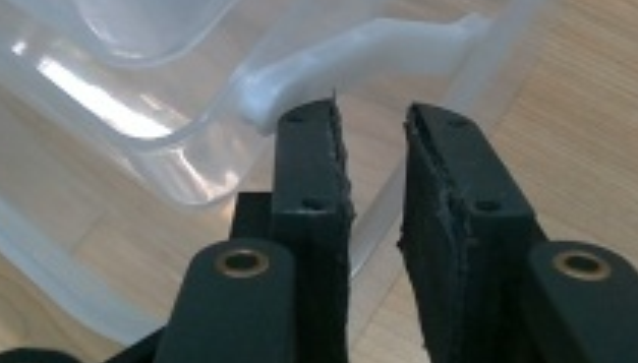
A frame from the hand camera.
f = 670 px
Q1. In terms of distance to the camera, which is greater: the point at x=294, y=242 or the point at x=584, y=184?
A1. the point at x=584, y=184

Q2. What's the straight distance from the point at x=148, y=276 over to the point at x=633, y=4? Don't use digits.
A2. two hundred two millimetres

Q3. Give me the range from the camera to the point at x=120, y=227. Don't use digits.
A3. two hundred twenty-four millimetres

Q4. How far does the point at x=93, y=147 sit from the point at x=120, y=227? Don't use digits.
A4. thirty-two millimetres

Q5. Find out if the point at x=93, y=147 is farther than 300 millimetres from the camera
Answer yes or no.
A5. no

